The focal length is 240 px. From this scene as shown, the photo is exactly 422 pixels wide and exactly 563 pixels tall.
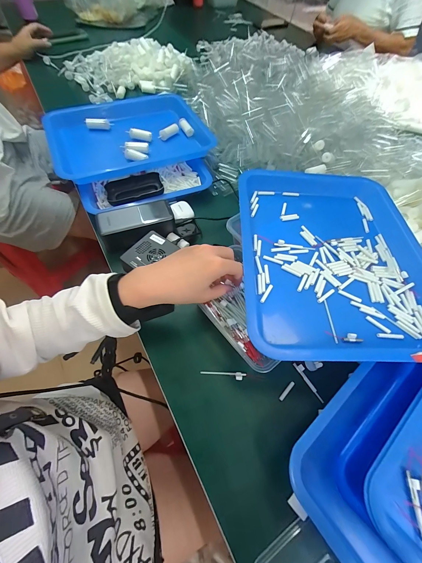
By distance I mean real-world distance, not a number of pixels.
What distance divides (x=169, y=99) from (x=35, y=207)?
0.511 metres

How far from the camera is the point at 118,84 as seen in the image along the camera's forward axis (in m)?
0.691

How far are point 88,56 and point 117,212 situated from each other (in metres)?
0.741

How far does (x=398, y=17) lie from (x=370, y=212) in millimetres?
1125

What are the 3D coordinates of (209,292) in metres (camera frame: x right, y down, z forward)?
(-0.002, 0.014, 0.288)

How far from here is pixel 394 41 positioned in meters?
0.966

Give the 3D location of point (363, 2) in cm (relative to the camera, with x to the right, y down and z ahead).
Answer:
(63.1, -115.4, 97.5)

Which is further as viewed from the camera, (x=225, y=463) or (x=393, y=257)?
(x=393, y=257)

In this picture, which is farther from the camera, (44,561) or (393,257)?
(393,257)

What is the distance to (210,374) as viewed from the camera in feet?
1.089

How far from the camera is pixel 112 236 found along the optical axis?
0.398 m

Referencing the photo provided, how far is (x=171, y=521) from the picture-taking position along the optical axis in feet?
1.338

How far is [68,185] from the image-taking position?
87.3cm

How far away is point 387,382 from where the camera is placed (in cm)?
28.6

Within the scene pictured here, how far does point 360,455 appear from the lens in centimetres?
25.1

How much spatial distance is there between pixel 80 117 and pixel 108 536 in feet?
2.506

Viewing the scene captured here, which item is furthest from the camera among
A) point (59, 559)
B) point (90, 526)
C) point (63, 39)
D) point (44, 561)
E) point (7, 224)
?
point (63, 39)

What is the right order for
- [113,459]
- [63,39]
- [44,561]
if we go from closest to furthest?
[44,561]
[113,459]
[63,39]

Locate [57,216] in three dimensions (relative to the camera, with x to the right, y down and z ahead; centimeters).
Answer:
(-48.8, -20.6, 74.8)

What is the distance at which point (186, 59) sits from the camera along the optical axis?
752 millimetres

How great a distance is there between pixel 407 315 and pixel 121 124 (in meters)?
0.696

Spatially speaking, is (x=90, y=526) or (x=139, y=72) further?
(x=139, y=72)

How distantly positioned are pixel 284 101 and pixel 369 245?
39.8cm
